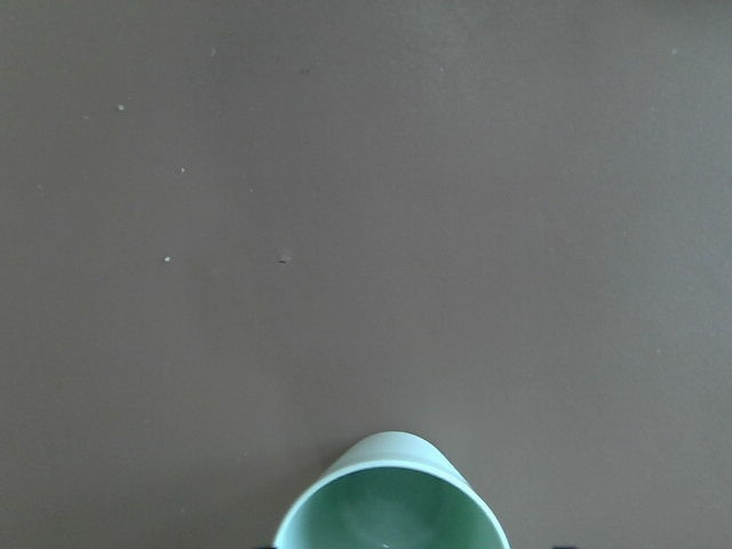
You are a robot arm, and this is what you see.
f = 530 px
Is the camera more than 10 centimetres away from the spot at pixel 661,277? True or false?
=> true
